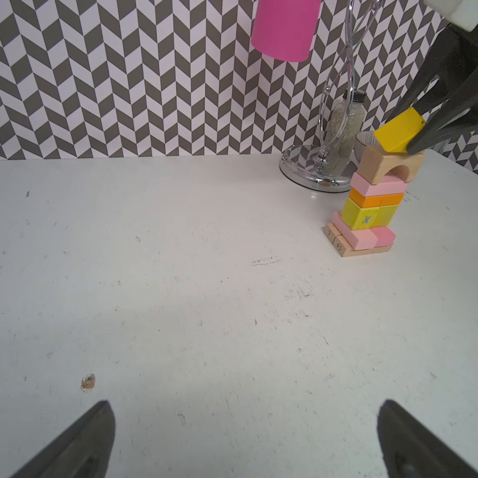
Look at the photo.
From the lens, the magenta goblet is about 339 mm away.
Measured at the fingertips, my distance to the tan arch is 292 mm.
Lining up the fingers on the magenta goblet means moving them 57 mm right and 183 mm up.
